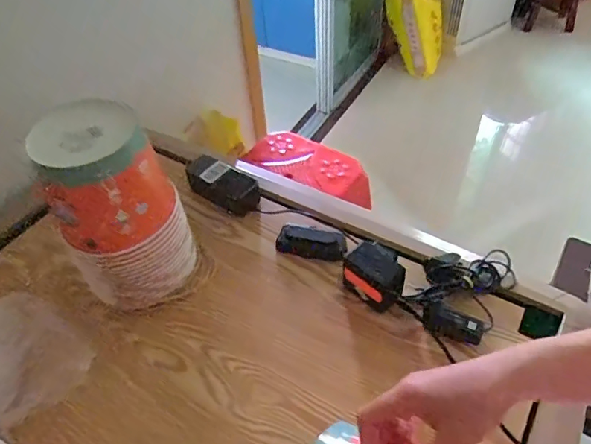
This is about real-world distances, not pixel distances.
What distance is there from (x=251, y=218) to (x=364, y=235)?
0.186 m

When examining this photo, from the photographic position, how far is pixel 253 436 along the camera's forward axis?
1.872 ft

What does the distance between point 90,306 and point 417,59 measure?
2.085 meters

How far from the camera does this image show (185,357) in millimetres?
634

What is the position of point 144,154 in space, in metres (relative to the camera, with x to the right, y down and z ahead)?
(-0.190, -0.085, 0.612)

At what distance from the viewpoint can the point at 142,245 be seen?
2.046 ft

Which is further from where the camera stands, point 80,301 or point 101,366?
point 80,301

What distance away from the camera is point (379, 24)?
2.339 meters

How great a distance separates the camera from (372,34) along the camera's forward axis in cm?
238.6

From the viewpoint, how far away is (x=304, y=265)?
0.737 metres

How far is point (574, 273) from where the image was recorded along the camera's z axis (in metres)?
1.134

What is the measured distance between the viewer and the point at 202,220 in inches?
30.83

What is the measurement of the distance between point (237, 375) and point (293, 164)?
2.138ft

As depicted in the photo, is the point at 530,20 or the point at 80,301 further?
the point at 530,20

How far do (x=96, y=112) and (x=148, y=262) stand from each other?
201 mm

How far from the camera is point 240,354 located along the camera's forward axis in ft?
2.094

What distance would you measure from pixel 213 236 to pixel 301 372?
0.264 metres

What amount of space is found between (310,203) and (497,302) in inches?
13.07

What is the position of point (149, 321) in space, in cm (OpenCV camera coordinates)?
(-20.2, 13.8, 67.4)

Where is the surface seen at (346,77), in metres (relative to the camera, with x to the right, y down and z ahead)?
(0.272, -0.772, 2.594)

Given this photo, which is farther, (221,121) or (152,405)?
(221,121)

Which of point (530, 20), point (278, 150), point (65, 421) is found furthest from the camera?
point (530, 20)

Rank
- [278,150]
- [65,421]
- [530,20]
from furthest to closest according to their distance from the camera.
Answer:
[530,20] > [278,150] > [65,421]
